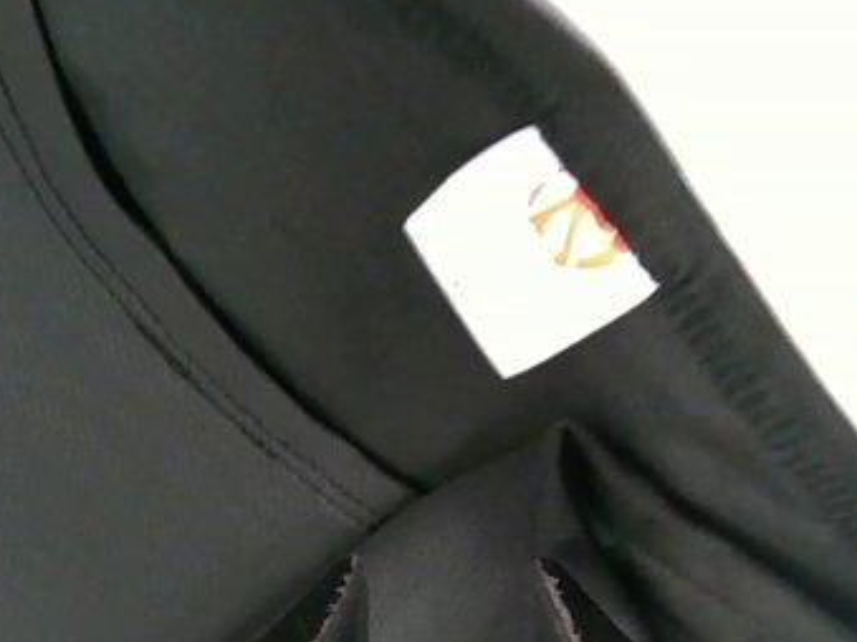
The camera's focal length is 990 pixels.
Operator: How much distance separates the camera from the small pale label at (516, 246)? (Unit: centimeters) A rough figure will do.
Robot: About 14 cm.
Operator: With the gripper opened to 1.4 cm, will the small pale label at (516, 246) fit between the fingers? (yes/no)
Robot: No.
